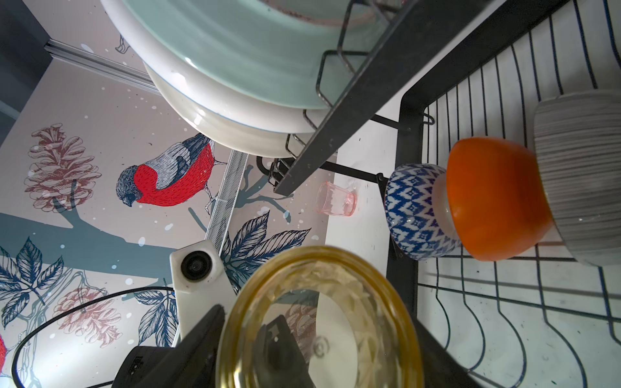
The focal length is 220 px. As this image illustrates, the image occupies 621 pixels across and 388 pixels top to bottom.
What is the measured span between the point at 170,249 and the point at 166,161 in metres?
0.26

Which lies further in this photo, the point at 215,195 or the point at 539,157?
the point at 215,195

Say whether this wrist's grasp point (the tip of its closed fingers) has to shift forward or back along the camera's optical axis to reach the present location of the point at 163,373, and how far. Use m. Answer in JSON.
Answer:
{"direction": "back", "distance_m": 0.033}

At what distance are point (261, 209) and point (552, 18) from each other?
2.365 feet

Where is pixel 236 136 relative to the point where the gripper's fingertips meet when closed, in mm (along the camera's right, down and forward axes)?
(-56, -90, 74)

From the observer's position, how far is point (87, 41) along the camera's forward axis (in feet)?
2.09

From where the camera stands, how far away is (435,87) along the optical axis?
34.3 cm

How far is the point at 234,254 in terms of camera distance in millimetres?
704

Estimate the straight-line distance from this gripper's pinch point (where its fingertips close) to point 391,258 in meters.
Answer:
0.24

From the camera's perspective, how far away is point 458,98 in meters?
0.32

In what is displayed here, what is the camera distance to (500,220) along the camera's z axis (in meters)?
0.17

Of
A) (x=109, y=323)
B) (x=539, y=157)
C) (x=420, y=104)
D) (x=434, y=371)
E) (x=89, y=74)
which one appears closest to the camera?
(x=434, y=371)

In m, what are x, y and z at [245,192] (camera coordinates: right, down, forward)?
(-0.223, 0.007, 0.756)

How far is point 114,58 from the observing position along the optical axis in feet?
2.17

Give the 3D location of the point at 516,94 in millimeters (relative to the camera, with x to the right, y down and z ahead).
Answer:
(233, -102, 245)

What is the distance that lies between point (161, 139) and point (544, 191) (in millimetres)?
857

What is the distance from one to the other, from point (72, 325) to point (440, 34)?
2.919ft

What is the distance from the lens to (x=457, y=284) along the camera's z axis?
277mm

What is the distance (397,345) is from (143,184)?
2.628 feet

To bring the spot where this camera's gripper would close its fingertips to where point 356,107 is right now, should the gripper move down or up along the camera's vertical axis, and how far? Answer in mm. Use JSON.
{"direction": "up", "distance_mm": 85}

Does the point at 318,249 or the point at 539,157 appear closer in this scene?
the point at 318,249

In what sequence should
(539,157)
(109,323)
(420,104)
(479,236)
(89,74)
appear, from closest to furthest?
(539,157) < (479,236) < (420,104) < (109,323) < (89,74)

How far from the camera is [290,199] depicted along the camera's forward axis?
0.80 meters

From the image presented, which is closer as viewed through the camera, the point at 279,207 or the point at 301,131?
the point at 301,131

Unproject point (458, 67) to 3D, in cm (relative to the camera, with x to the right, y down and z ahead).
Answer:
(21.0, -16.2, 30.6)

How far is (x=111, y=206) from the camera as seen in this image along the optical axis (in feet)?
2.06

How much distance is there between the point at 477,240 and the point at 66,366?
900 millimetres
